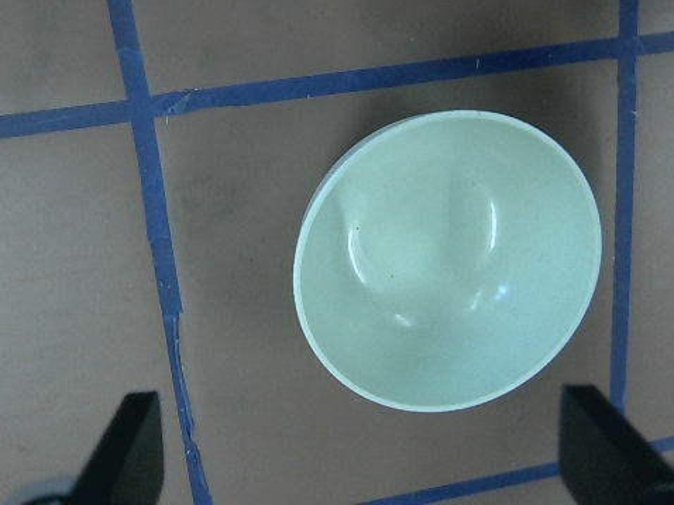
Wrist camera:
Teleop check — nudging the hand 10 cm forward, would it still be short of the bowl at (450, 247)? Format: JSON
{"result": true}
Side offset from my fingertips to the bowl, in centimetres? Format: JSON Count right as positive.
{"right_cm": 6.0}
